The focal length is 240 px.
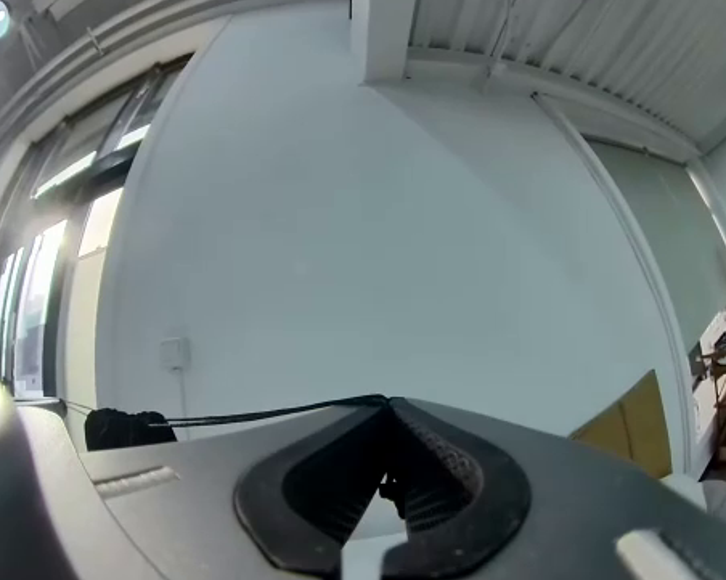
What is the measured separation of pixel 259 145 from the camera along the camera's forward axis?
86.1 centimetres

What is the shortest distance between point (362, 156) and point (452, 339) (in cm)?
72.3

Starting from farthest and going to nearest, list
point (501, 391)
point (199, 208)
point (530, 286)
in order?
point (199, 208) > point (530, 286) > point (501, 391)

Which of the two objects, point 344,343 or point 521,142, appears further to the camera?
point 521,142

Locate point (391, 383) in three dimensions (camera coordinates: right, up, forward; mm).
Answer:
(71, -246, 614)

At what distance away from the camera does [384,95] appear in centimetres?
97.5

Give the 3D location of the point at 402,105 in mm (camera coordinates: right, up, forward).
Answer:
(168, 870, 953)

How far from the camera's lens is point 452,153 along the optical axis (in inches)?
33.94

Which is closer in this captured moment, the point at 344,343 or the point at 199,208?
the point at 344,343

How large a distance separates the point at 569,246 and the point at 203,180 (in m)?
1.464

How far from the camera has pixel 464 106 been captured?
38.55 inches

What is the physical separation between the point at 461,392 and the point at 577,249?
0.754 metres

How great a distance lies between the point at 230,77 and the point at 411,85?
3.477 ft

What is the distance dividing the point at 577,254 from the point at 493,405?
2.270 feet

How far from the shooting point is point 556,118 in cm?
101.6

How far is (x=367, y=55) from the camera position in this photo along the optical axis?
2.833 feet

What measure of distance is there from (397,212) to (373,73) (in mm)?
850

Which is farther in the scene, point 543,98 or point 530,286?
point 543,98

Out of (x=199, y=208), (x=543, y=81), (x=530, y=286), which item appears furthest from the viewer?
(x=543, y=81)

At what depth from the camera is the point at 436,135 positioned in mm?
892

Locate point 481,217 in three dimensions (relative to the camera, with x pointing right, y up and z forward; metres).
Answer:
(0.415, 0.256, 0.772)

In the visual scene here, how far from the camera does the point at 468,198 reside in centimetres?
79.5

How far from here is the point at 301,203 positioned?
77.5 cm
